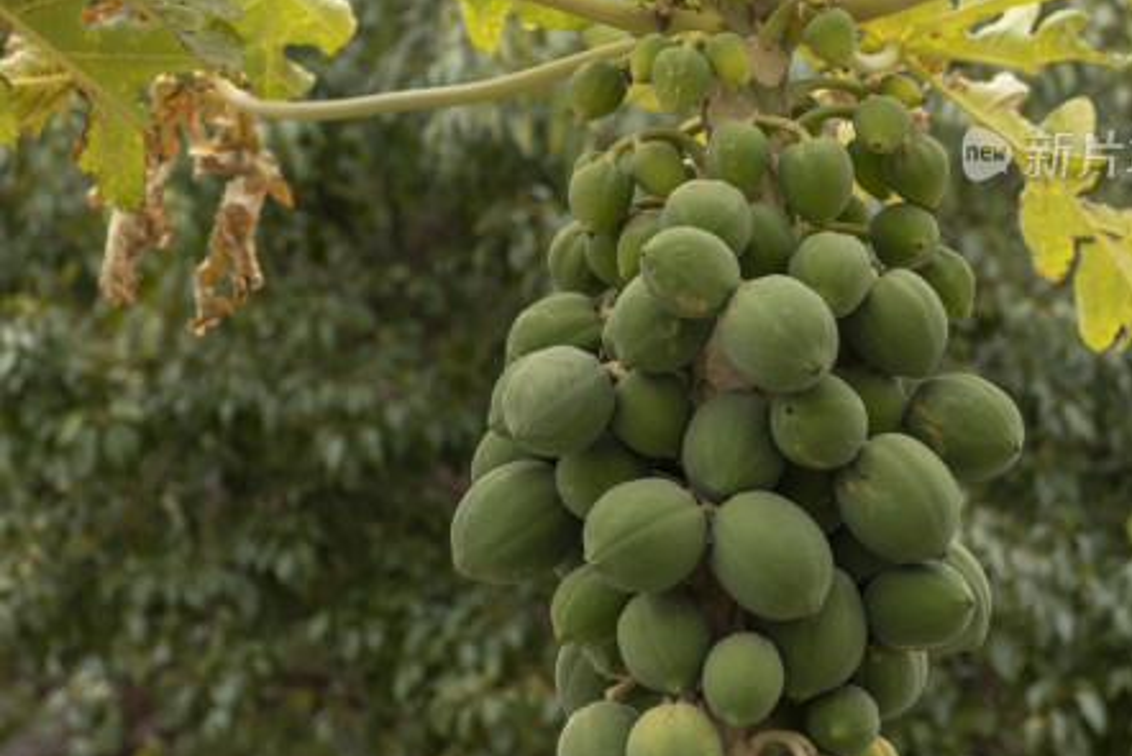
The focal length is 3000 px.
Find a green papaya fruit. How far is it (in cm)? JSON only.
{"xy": [900, 501], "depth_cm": 281.1}
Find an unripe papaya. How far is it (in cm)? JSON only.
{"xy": [823, 641], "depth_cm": 280.4}
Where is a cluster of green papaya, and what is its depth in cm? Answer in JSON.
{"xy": [746, 449], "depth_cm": 280.7}
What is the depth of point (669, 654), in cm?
278.0
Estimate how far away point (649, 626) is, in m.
2.792
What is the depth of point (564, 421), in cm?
283.4
